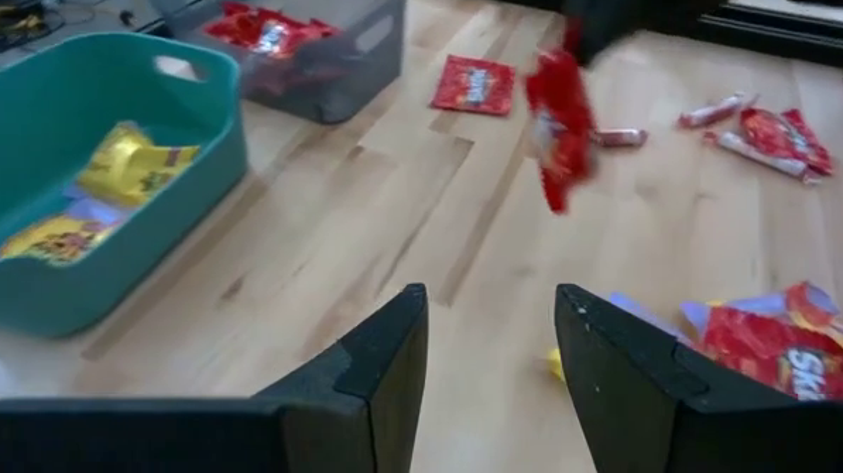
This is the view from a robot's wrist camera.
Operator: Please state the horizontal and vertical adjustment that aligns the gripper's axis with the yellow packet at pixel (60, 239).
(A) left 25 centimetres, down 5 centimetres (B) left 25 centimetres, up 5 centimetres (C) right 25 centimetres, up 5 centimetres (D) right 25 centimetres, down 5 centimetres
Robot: A
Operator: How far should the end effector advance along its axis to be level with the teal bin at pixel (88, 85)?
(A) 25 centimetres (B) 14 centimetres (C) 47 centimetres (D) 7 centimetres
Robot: A
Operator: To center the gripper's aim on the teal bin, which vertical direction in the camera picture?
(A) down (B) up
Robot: B
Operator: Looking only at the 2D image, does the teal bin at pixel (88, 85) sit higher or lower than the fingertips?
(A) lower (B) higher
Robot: B
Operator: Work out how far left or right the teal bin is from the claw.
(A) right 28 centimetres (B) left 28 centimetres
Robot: B
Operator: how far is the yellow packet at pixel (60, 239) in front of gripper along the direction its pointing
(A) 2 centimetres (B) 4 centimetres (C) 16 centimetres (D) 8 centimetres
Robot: C
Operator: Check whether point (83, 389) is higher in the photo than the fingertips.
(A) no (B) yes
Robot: A
